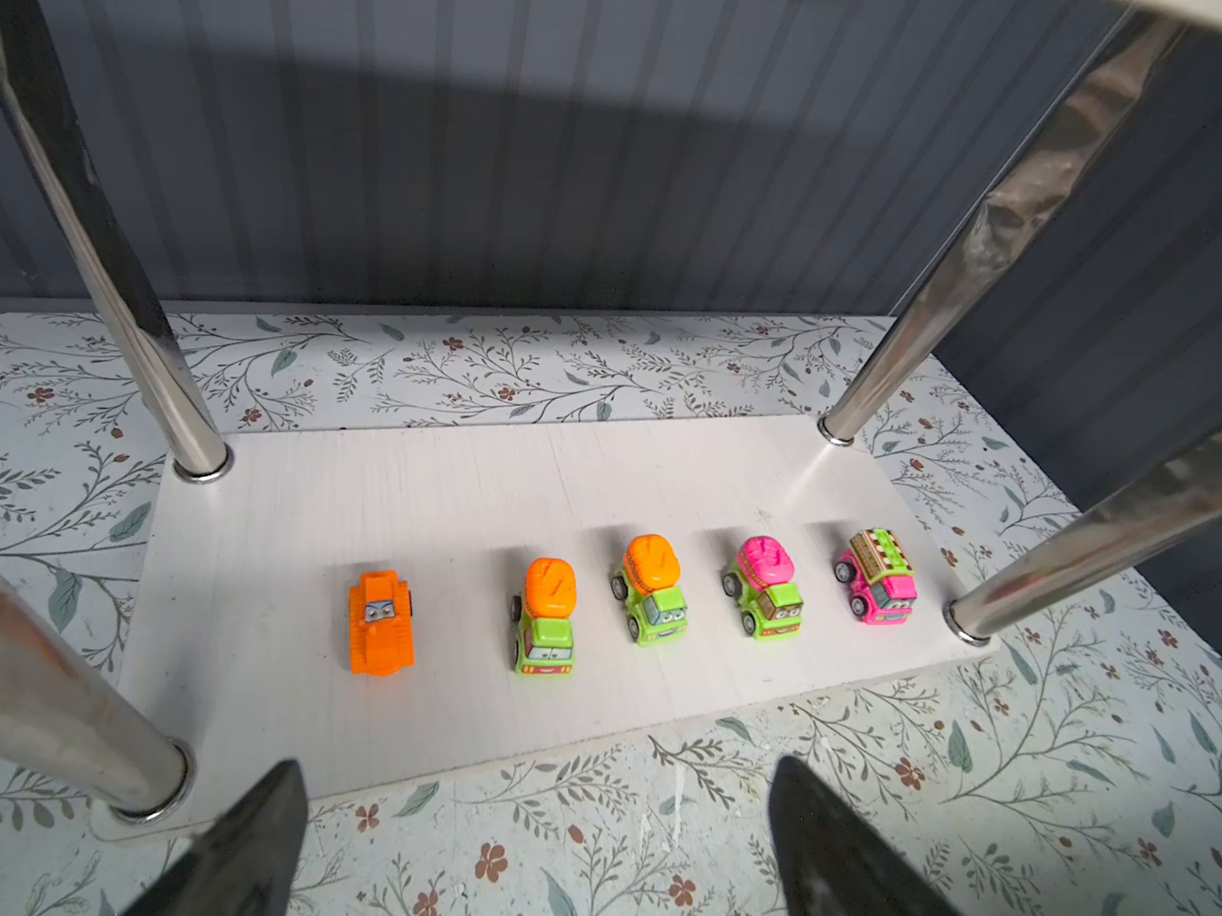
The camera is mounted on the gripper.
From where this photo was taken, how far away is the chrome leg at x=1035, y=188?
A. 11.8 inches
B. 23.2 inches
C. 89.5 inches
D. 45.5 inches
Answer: A
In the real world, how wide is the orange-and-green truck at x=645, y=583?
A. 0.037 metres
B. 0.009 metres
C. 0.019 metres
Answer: A
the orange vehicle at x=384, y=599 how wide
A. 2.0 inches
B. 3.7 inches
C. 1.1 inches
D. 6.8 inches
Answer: C
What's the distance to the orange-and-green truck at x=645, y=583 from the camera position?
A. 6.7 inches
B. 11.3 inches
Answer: B
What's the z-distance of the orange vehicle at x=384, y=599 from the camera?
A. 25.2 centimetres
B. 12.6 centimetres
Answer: A
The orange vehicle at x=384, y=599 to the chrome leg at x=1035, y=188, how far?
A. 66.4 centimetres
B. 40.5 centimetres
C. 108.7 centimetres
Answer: B
